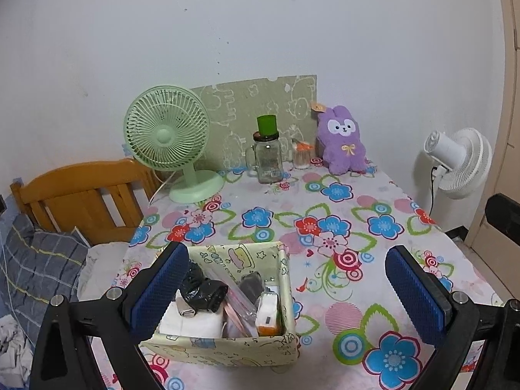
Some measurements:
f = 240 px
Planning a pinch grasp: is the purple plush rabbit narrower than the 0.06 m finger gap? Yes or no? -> No
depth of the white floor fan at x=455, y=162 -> 0.711 m
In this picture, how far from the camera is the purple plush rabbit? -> 0.684 m
